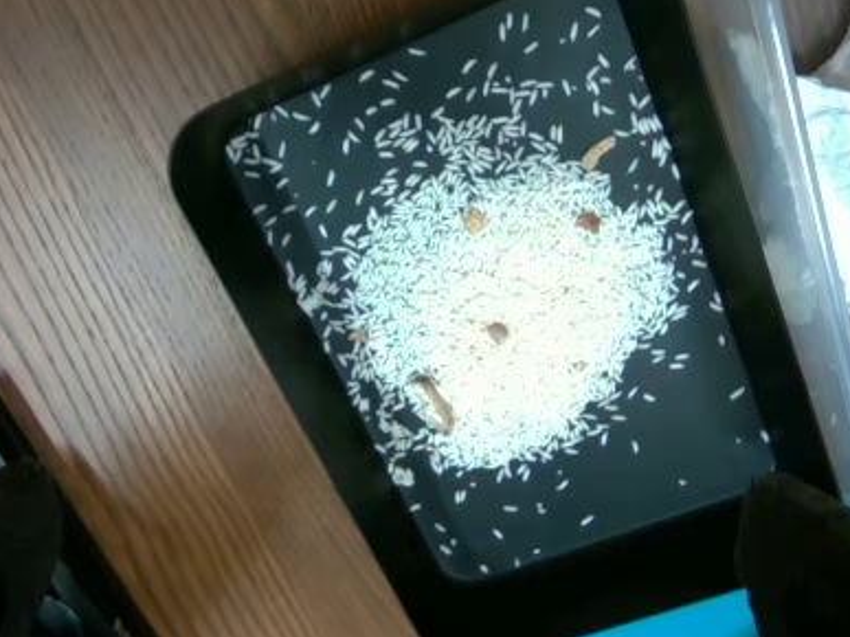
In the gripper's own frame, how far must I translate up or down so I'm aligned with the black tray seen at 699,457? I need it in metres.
Down: 0.159 m.
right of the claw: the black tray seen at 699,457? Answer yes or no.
Yes
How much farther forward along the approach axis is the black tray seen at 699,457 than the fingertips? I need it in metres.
Roughly 0.181 m.
